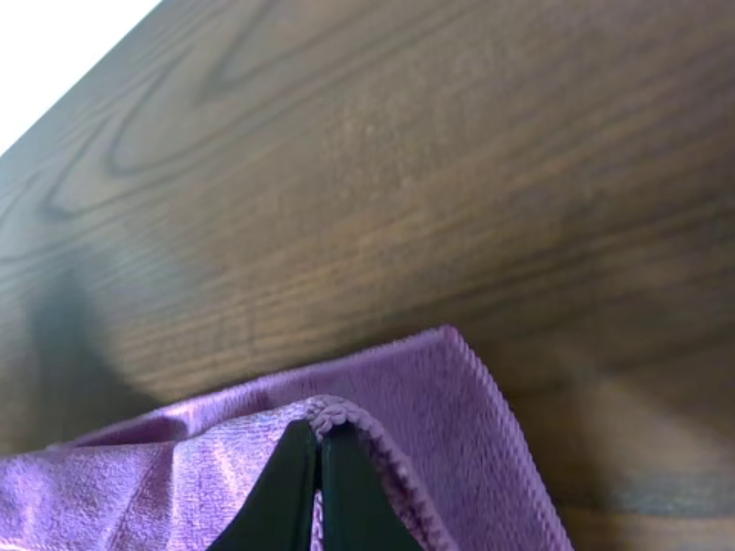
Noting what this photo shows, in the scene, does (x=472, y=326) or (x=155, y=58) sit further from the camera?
(x=155, y=58)

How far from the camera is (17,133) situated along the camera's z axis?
447mm

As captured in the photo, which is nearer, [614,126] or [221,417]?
[614,126]

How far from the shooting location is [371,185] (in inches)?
7.97

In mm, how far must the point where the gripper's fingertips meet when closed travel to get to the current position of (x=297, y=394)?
105

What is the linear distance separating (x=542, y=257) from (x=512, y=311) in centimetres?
1.9

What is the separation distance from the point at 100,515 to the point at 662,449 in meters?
0.205

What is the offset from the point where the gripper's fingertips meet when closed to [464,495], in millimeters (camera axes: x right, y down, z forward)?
(39, 32, 60)

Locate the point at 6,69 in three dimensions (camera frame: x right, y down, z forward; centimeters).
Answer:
(-31.1, -17.8, 39.4)

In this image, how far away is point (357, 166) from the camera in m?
0.209

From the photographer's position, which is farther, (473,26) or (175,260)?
(175,260)

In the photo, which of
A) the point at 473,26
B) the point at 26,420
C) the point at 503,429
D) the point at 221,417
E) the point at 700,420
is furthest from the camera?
the point at 26,420

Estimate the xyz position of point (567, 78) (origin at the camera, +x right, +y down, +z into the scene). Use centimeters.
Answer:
(6.5, -6.5, 16.9)

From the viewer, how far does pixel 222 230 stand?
0.248m

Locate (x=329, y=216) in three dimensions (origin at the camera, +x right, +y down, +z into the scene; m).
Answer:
(-0.017, -0.025, 0.211)

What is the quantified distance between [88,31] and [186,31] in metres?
0.121

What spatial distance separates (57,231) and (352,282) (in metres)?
0.277

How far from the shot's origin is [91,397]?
0.923 feet

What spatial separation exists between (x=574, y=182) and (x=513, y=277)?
3.5 cm

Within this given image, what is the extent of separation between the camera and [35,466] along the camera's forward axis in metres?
0.212

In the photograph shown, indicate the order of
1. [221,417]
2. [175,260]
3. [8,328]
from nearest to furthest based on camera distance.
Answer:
[221,417]
[175,260]
[8,328]

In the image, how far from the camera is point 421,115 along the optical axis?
197 millimetres

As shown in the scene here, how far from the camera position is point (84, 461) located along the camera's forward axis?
209 mm

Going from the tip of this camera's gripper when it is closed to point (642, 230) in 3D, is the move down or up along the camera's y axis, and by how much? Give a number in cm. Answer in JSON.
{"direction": "up", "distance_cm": 4.7}

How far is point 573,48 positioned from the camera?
0.170 metres

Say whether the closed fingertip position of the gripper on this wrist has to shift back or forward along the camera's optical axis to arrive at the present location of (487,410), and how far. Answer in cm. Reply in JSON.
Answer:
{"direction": "forward", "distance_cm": 6.2}

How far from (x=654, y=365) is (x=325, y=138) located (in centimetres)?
15.2
